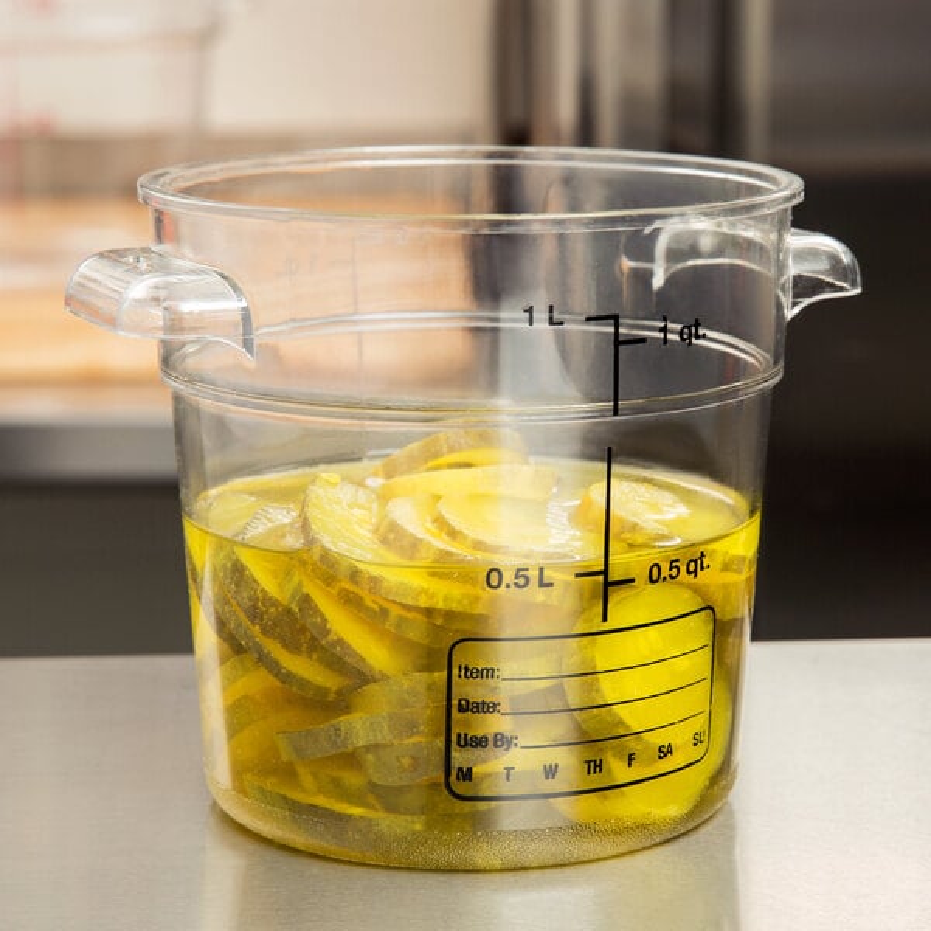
What would you say the width of the clear round food storage container is?
14 cm
Sanity check: how long is the container rim really?
14 cm
Compare the depth of the container rim and the clear round food storage container; which is closer to the camera?
The clear round food storage container
